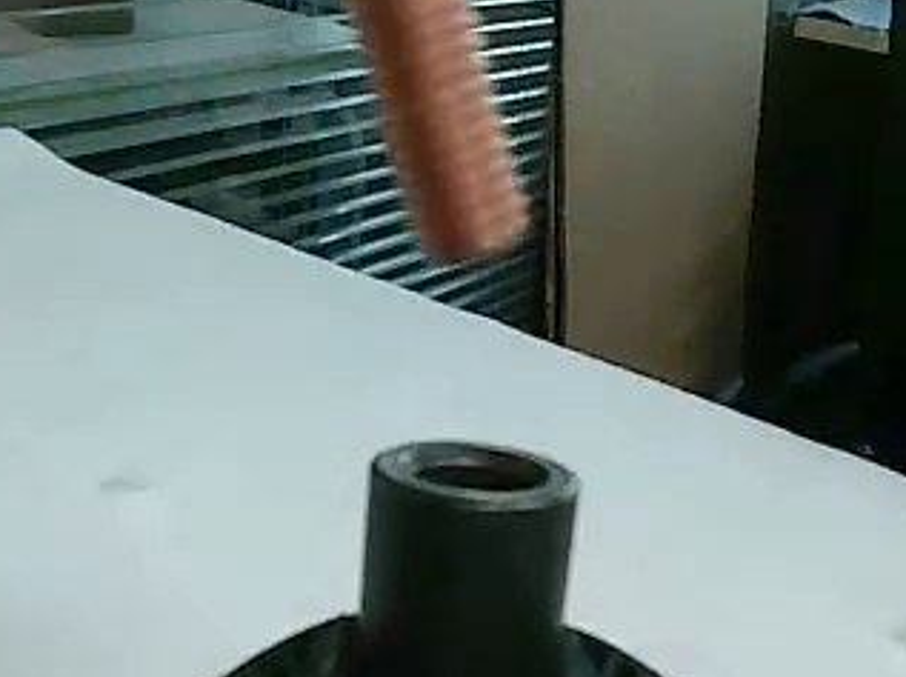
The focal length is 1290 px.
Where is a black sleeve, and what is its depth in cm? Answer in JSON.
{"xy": [467, 638], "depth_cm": 11.8}
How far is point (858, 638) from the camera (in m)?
0.368
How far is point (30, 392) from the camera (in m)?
0.457
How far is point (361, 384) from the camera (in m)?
0.485
